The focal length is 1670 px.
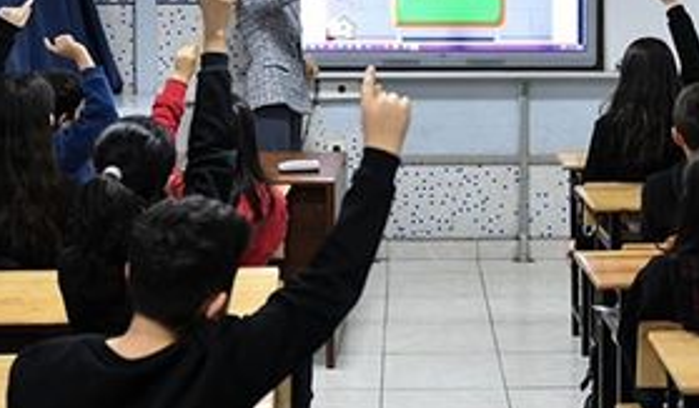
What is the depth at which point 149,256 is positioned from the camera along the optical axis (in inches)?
98.9

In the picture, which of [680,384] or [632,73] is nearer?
[680,384]

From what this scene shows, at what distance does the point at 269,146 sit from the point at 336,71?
1796 millimetres

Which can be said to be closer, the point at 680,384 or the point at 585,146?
the point at 680,384

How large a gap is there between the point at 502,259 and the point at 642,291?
16.0 ft

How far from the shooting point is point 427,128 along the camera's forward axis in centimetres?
905

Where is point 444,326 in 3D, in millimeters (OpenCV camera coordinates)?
(415, 534, 7272)

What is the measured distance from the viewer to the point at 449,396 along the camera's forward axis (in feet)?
20.0

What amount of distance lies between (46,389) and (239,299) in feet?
4.15

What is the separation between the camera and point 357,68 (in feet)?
29.4

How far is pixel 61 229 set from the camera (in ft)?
14.9

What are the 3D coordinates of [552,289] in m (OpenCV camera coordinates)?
(0.98, 0.41, 8.03)

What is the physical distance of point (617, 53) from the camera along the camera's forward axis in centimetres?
891

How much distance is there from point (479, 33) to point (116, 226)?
5.95 metres

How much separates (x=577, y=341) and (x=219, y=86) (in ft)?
11.2

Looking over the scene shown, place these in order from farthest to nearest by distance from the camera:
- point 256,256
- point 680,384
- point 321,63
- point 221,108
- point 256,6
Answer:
point 321,63 > point 256,6 > point 256,256 > point 221,108 > point 680,384

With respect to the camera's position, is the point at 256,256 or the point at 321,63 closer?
the point at 256,256

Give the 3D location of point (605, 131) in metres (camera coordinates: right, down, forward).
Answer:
(0.91, -0.26, 5.89)

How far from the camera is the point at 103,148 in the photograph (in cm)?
378

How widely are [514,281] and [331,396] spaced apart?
7.58 feet

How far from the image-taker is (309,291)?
8.27ft

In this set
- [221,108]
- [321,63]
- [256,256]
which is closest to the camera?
[221,108]

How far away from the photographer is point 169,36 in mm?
9020
